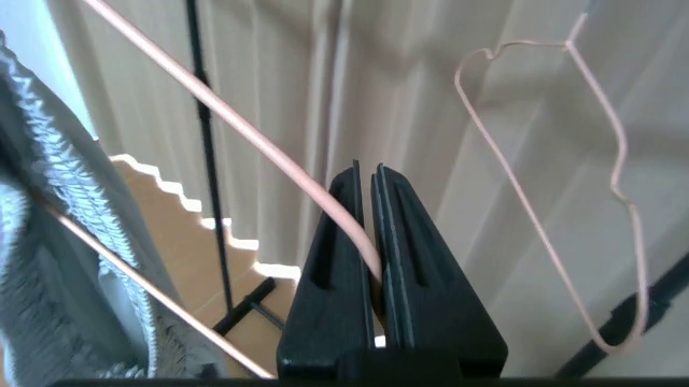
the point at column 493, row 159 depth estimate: 62.7 cm
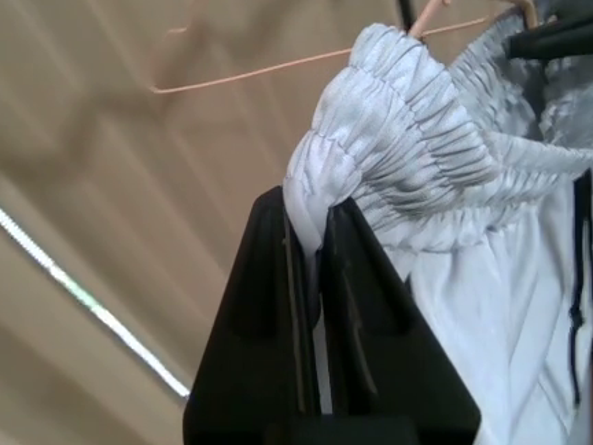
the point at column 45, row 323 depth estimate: 70.6 cm
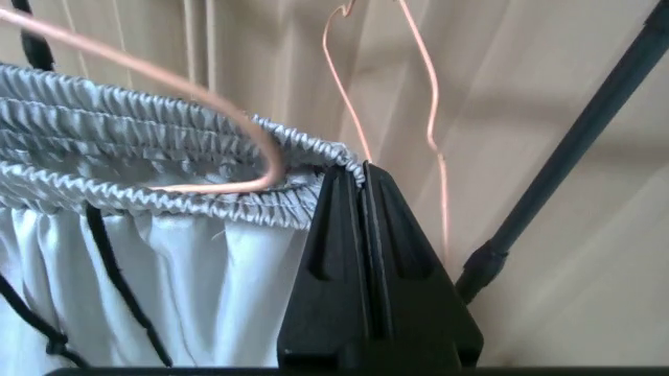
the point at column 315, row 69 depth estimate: 60.2 cm
